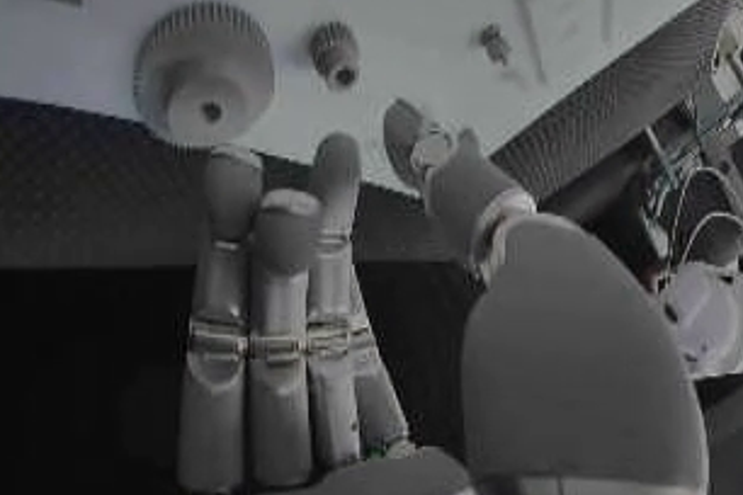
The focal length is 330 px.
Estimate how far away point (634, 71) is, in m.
0.319
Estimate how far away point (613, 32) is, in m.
0.223
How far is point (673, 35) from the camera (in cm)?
27.2
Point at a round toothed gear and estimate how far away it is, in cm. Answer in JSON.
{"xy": [205, 76], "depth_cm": 10.0}
